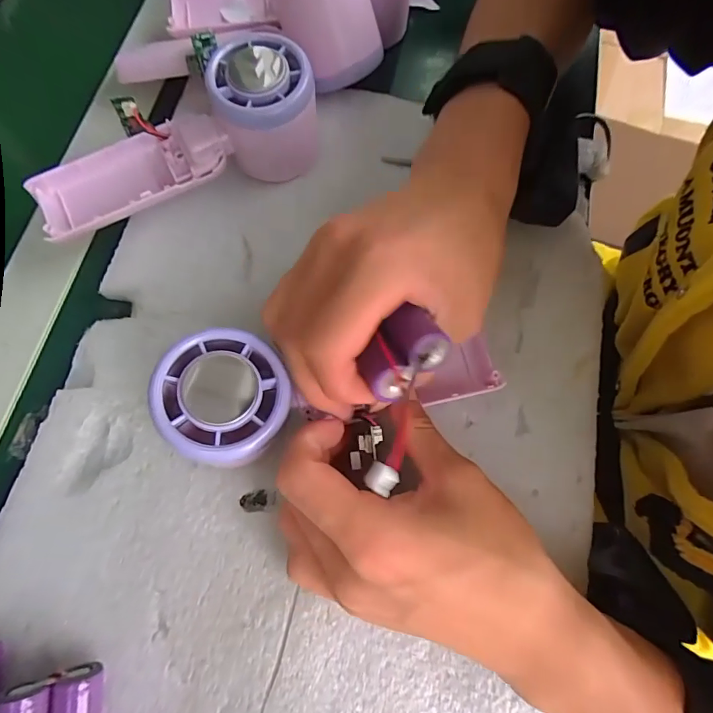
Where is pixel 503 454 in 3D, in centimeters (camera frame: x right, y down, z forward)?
(7.6, 5.1, 23.0)

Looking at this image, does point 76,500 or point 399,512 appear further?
point 76,500

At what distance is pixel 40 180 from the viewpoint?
24.4 cm

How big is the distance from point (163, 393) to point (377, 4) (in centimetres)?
28.3

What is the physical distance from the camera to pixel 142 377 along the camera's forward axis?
0.233m

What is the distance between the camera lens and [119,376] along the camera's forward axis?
0.231 meters

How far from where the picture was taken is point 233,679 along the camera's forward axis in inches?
7.65

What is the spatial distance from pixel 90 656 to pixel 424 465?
0.167 metres

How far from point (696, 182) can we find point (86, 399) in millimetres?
321

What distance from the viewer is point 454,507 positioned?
0.169 meters

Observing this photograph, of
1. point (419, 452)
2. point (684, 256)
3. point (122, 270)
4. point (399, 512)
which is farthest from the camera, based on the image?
point (122, 270)

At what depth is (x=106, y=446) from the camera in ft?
0.737

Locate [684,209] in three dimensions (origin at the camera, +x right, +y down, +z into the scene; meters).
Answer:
(0.161, -0.072, 0.216)

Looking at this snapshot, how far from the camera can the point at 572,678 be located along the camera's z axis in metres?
0.163

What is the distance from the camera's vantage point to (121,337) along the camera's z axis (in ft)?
0.782

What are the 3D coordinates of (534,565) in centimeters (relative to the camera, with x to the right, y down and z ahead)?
(6.5, 7.6, 16.1)

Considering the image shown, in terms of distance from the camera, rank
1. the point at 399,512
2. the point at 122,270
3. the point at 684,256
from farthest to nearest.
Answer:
the point at 122,270 > the point at 684,256 > the point at 399,512

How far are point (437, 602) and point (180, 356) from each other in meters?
0.136

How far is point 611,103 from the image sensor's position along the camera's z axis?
0.824m

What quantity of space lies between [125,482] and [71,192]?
0.165 metres

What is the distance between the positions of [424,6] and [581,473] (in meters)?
0.349

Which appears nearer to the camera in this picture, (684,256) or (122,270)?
(684,256)
